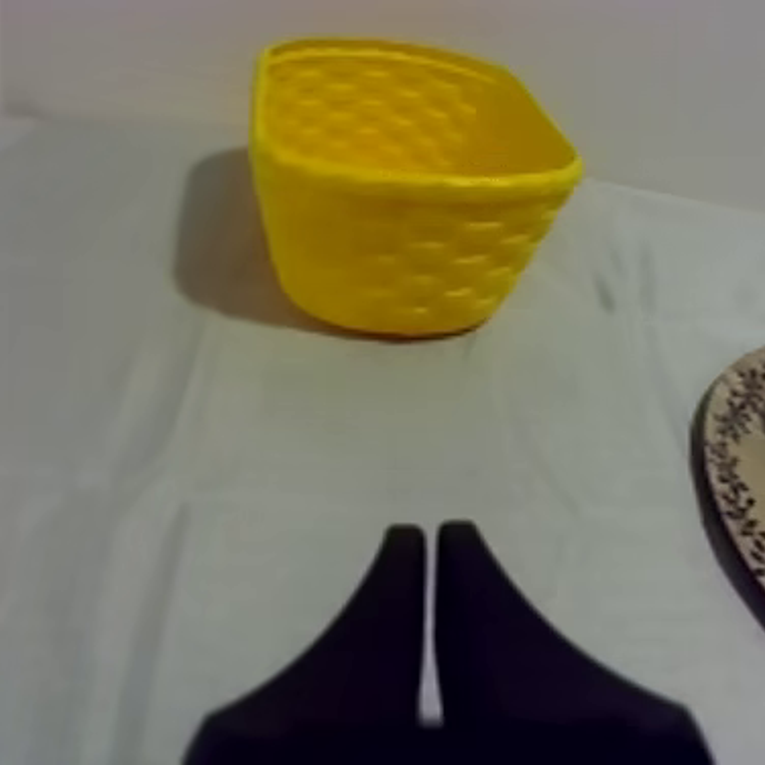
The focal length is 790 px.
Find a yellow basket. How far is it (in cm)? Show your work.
Position in the image: (436, 234)
Edge pixels: (257, 181), (565, 196)
Size in the image = √((565 − 257)² + (196 − 181)²) = 308 px
True size ≈ 16.9 cm
Distance = focal length × true size ÷ size in the image = 790 × 16.9 ÷ 308 = 43.3 cm
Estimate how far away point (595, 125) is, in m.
0.67
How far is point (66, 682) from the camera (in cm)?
27.2
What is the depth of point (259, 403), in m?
0.41
